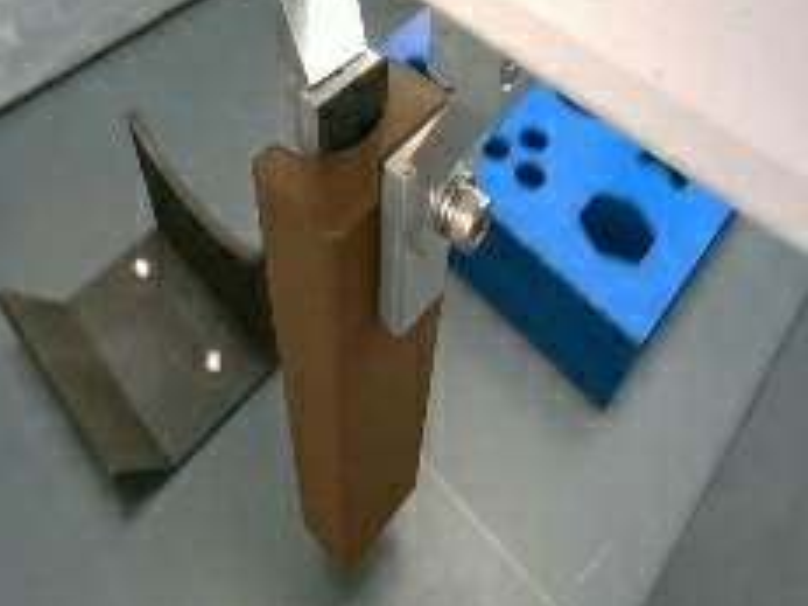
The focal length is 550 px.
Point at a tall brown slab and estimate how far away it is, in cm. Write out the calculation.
Pixel: (355, 390)
Endpoints: (337, 561), (350, 148)
Apparent size = √((350 − 337)² + (561 − 148)²) = 413 px
Real size ≈ 13.6 cm
Distance = focal length × real size ÷ apparent size = 550 × 13.6 ÷ 413 = 18.1 cm
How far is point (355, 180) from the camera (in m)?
0.136
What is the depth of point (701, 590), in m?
0.251
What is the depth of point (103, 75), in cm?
44.9
